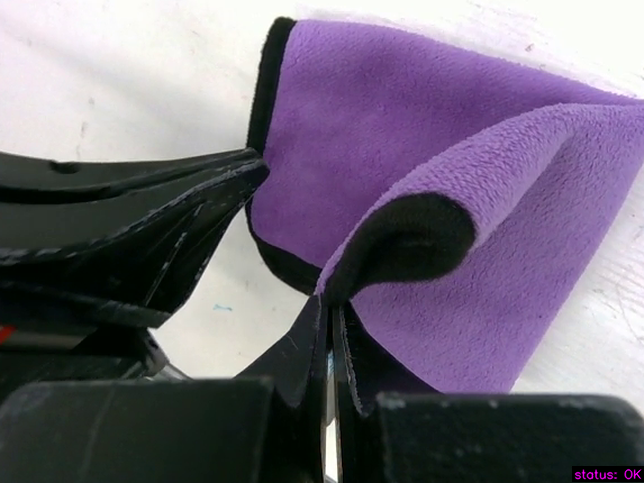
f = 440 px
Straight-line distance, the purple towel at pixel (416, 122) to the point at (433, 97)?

The purple towel at pixel (416, 122) and the point at (433, 97) are 1.3 cm apart.

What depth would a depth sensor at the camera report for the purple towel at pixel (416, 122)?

As far as I can tell, the purple towel at pixel (416, 122) is 19.5 cm from the camera.

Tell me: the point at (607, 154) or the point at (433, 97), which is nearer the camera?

Of the point at (607, 154) and the point at (433, 97), the lower depth value goes to the point at (607, 154).

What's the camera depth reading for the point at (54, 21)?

The range from the camera to the point at (54, 21) is 28.9 cm.

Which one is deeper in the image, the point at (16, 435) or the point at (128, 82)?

Given the point at (128, 82) and the point at (16, 435), the farther one from the lens is the point at (128, 82).

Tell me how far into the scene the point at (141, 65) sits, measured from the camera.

The scene depth at the point at (141, 65) is 27.0 cm.

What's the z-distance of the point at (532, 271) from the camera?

In this image, the depth of the point at (532, 271) is roughly 18.8 cm.

